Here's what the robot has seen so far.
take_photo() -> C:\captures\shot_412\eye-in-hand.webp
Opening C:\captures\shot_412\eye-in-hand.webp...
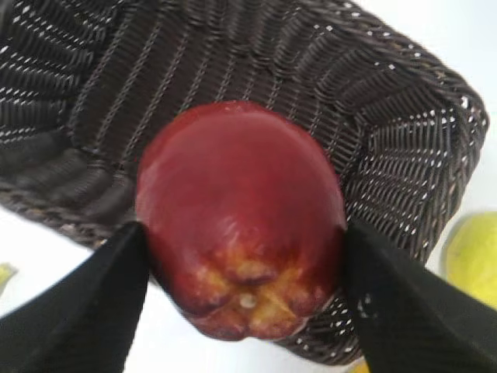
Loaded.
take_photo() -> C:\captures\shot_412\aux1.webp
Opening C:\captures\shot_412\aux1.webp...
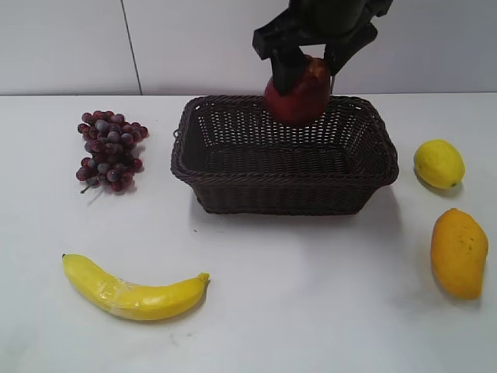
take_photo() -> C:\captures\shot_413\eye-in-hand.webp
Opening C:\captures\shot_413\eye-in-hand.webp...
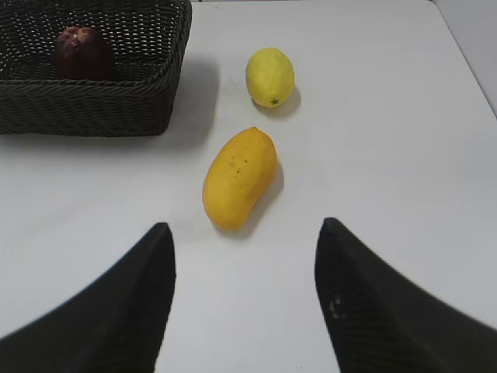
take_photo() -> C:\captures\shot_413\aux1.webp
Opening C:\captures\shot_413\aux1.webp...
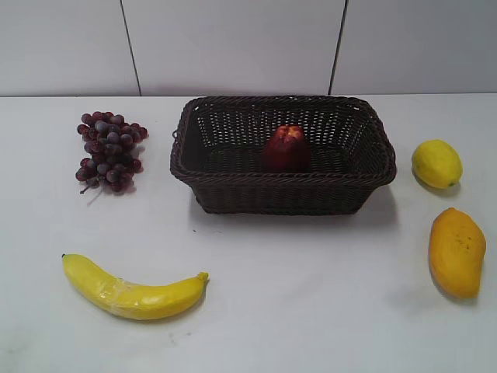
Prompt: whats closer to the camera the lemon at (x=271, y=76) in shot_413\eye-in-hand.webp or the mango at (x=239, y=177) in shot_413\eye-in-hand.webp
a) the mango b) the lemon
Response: a

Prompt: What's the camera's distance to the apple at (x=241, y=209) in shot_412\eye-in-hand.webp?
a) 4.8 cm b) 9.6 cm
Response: b

